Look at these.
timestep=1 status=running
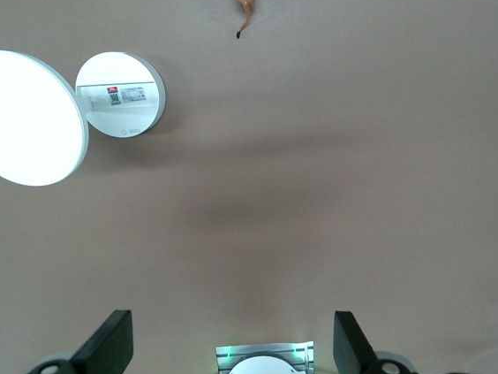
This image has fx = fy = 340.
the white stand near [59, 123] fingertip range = 23 cm.
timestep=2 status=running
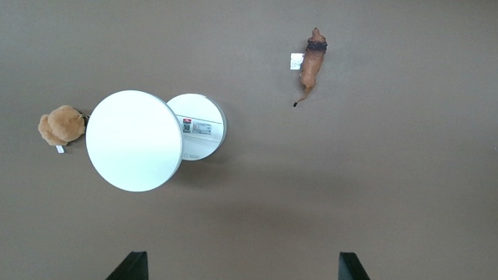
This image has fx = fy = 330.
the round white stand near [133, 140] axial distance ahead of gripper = 21 cm.
